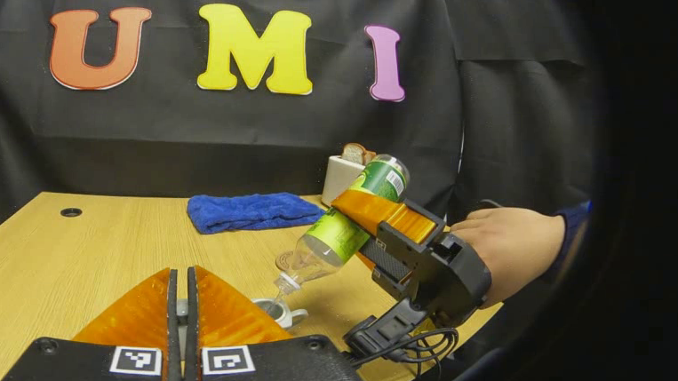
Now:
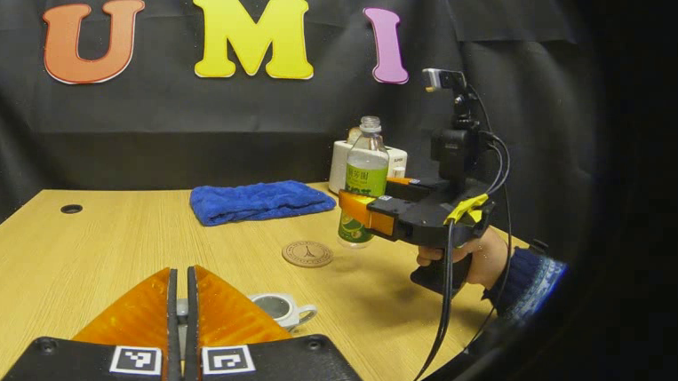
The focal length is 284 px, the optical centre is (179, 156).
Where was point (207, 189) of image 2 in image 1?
[204, 198]
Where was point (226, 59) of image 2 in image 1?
[228, 72]
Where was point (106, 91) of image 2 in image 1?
[109, 99]
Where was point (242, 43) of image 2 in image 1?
[244, 56]
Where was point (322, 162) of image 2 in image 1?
[316, 177]
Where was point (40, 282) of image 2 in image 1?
[42, 284]
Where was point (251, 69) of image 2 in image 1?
[252, 83]
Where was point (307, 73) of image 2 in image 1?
[306, 88]
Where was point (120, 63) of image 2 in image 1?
[125, 71]
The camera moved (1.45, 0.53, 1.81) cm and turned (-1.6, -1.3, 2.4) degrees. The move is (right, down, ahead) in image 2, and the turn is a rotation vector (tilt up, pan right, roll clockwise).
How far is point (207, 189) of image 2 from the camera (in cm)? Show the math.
Same point in image 1: (204, 198)
Lens distortion: small
Corrected for the turn = (204, 198) rotated by (1.6, 1.3, -2.4) degrees = (212, 189)
Disparity in x = 212 - 207 = 5 px, too small to triangulate
Estimated depth: about 65.6 cm
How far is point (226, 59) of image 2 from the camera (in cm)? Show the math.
Same point in image 1: (228, 72)
Lens distortion: too large to triangulate
Estimated depth: about 71.1 cm
